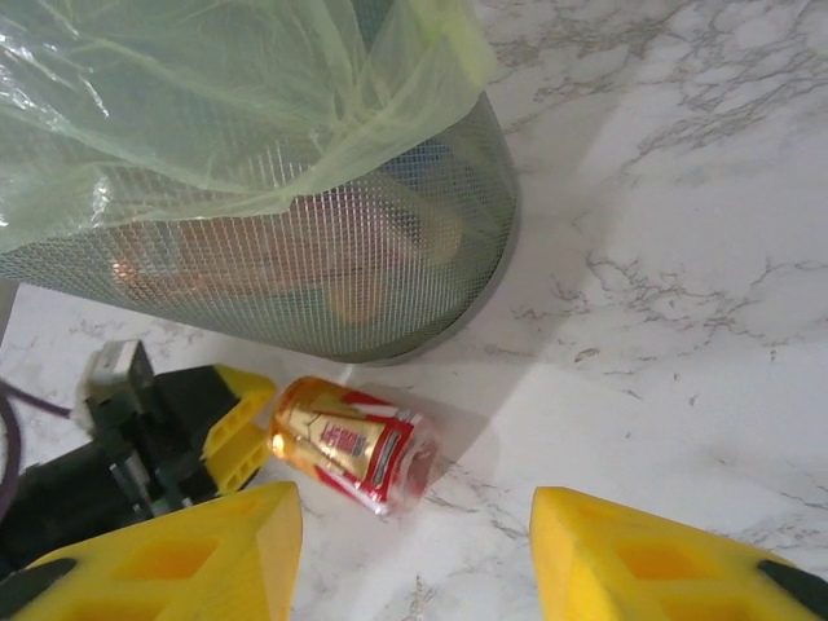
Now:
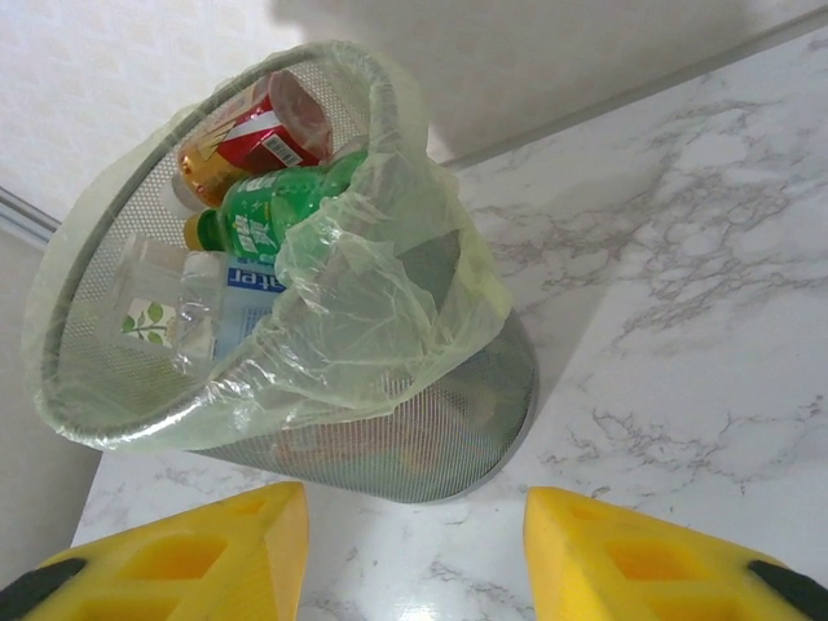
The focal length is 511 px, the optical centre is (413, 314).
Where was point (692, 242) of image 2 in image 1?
[749, 30]
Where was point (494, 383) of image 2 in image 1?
[461, 204]
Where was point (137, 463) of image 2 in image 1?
[51, 316]
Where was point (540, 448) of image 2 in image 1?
[515, 300]
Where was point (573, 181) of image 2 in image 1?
out of view
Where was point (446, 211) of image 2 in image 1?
out of view
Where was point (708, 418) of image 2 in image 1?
[739, 265]
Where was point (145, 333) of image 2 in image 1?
out of view
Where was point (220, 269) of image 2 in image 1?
out of view
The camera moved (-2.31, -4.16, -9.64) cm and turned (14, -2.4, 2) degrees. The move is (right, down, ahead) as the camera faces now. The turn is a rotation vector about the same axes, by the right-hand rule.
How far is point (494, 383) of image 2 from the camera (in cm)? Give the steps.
Match in image 1: (461, 204)
Lens distortion: small
With the camera's turn undone = (461, 204) rotated by (-14, 2.4, -2) degrees = (480, 328)
Disparity in y = 328 - 383 = -55 px
Pixels from centre = 328 - 314 = 14 px
Depth = (focal length × move down - pixels from centre × move ahead) / disparity = (511 × (-4.16) - 14 × (-9.64)) / (-55) = (-2125.76 - (-134.96)) / (-55) = -1990.8 / (-55) = 36.2 cm
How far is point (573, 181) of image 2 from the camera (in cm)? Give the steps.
Match in image 1: out of view, so can't triangulate
Estimated depth ≈ 52.7 cm
